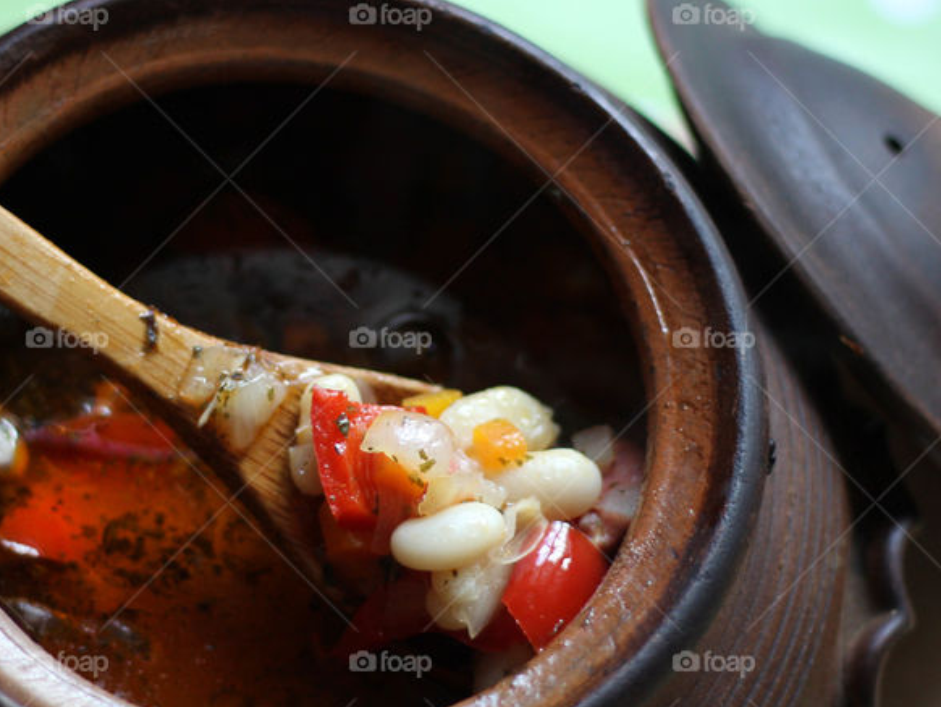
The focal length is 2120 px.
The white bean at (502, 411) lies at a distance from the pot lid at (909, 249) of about 7 centimetres.
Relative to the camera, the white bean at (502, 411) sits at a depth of 31 centimetres.
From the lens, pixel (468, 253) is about 33 centimetres away.
